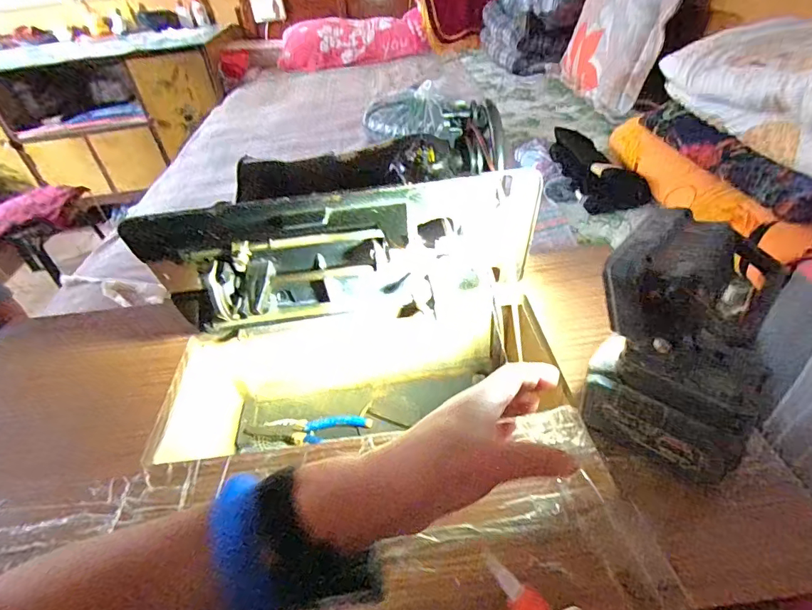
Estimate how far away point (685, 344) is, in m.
0.30
